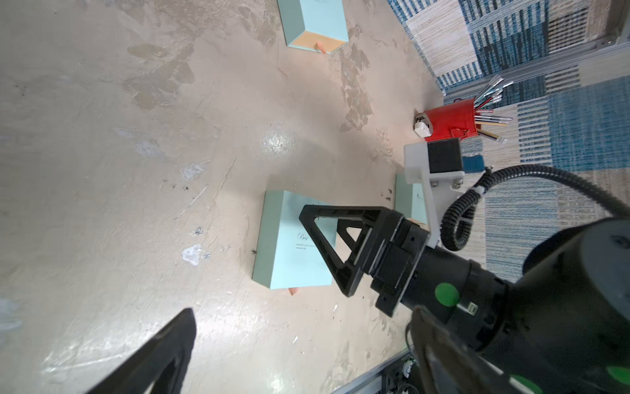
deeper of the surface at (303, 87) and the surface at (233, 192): the surface at (303, 87)
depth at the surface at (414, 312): 97 mm
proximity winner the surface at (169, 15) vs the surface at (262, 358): the surface at (169, 15)
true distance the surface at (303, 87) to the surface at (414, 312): 270 mm
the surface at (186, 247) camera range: 190 mm
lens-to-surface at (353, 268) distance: 162 mm
